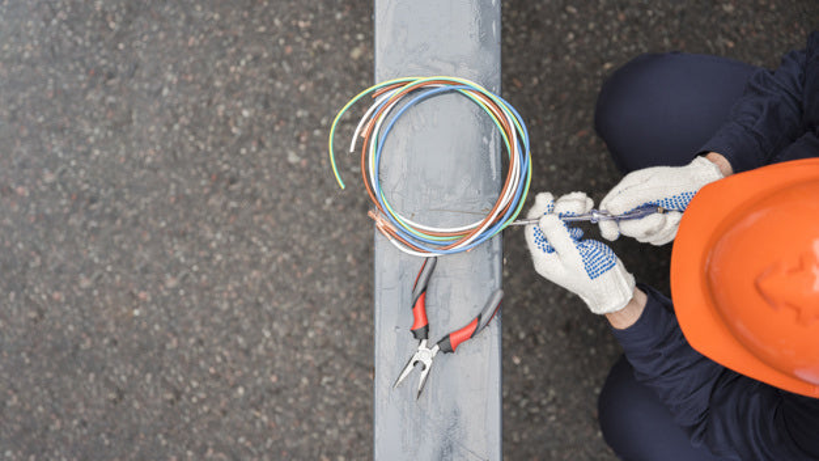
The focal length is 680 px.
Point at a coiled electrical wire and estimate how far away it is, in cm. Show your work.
Pixel: (373, 152)
Opposite edges: (355, 97), (509, 223)
Span in the image = sqrt((509 - 355)**2 + (223 - 97)**2) = 199 px
Physical span ~ 26.1 cm
Depth = focal length * physical span / span in the image = 680 * 26.1 / 199 = 89.2 cm
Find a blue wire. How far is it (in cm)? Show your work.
Pixel: (520, 156)
Opposite edges: (414, 244), (495, 94)
Span in the image = sqrt((495 - 414)**2 + (244 - 94)**2) = 170 px
Physical span ~ 23.7 cm
Depth = focal length * physical span / span in the image = 680 * 23.7 / 170 = 94.8 cm
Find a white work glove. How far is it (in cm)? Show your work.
Pixel: (656, 194)
Opposite edges: (601, 233), (714, 164)
Span in the image = sqrt((714 - 601)**2 + (233 - 164)**2) = 132 px
Physical span ~ 17.8 cm
Depth = focal length * physical span / span in the image = 680 * 17.8 / 132 = 91.7 cm
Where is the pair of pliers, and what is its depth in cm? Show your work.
Pixel: (446, 339)
Opposite edges: (394, 388), (499, 288)
Span in the image = sqrt((499 - 394)**2 + (388 - 288)**2) = 145 px
Physical span ~ 18.5 cm
Depth = focal length * physical span / span in the image = 680 * 18.5 / 145 = 86.8 cm
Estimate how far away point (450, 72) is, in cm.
90.2
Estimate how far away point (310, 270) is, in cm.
121.5
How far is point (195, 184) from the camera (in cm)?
123.3
